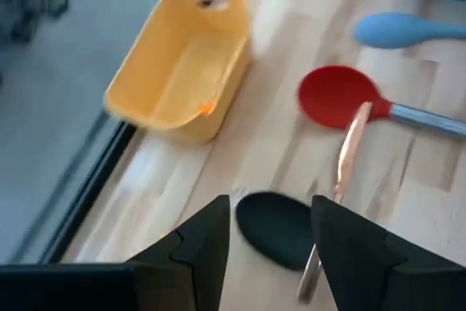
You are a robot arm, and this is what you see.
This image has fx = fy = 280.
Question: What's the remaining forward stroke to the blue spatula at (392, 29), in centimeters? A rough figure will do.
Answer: 29 centimeters

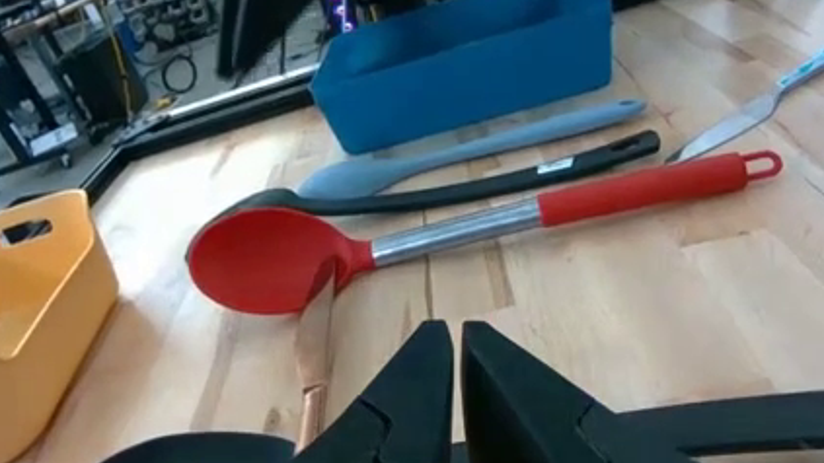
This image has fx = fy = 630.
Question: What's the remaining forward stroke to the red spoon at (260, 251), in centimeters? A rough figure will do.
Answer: 26 centimeters

